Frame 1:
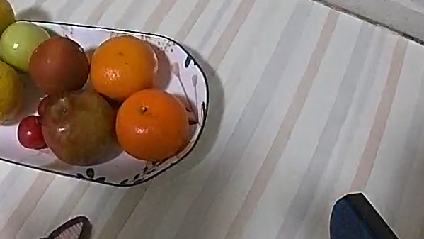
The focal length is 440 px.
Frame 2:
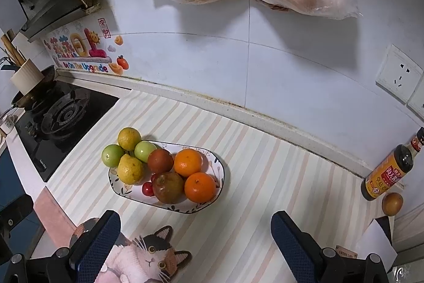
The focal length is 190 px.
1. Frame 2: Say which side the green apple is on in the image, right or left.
Left
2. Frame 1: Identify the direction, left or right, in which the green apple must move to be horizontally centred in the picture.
Right
